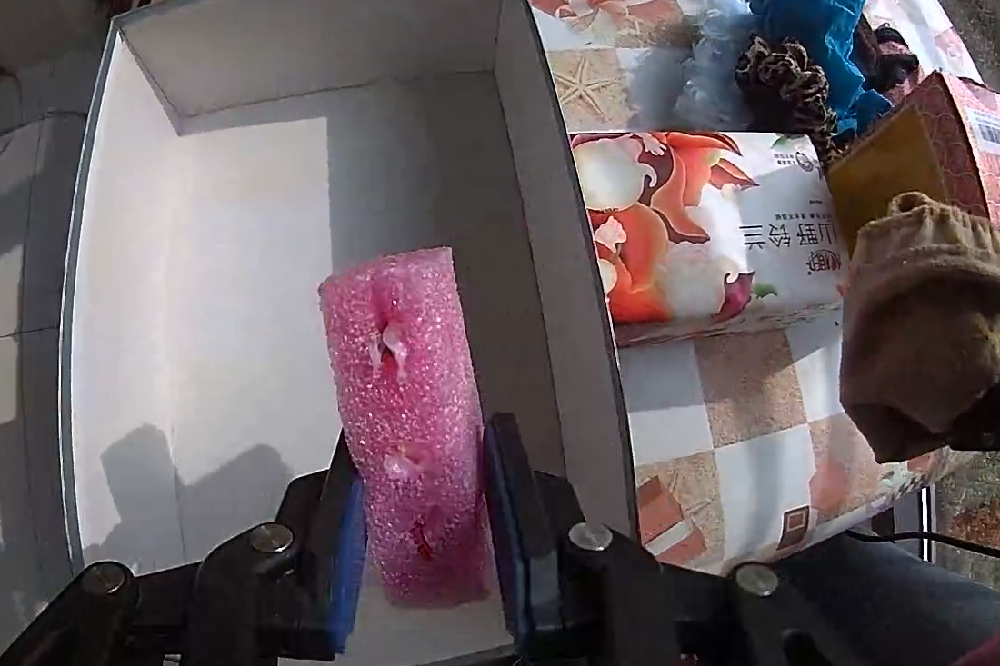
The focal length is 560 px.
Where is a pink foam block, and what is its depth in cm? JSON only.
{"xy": [393, 316], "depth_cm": 9.3}
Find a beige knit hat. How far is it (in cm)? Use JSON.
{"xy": [897, 399], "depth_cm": 11.0}
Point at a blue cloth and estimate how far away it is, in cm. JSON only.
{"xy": [812, 4], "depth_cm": 23.6}
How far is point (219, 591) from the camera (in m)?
0.06
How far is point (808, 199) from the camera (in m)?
0.23
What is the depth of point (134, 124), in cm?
25.2
